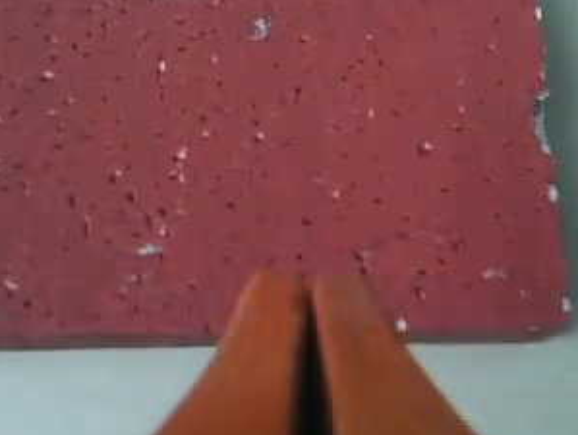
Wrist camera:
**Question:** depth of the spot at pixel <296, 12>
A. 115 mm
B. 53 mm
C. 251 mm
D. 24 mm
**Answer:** C. 251 mm

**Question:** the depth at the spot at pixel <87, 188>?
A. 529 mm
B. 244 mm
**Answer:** B. 244 mm

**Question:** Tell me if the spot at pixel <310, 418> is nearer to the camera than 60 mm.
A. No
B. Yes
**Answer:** A. No

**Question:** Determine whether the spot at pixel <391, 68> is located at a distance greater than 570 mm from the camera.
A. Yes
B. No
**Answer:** B. No

